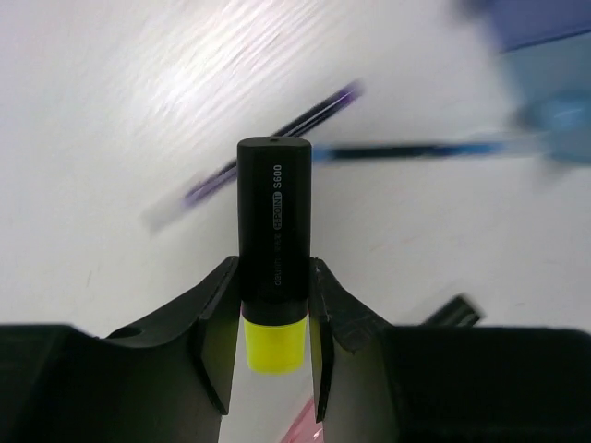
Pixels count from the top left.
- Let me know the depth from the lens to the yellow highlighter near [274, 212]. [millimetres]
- 124 mm
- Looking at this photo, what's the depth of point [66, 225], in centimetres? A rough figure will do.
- 21 cm
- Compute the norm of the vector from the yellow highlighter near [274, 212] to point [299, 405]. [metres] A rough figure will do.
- 0.20 m
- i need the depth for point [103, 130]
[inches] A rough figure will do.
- 8 in
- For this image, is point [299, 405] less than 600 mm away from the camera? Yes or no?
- yes
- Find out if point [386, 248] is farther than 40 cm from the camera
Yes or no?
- no
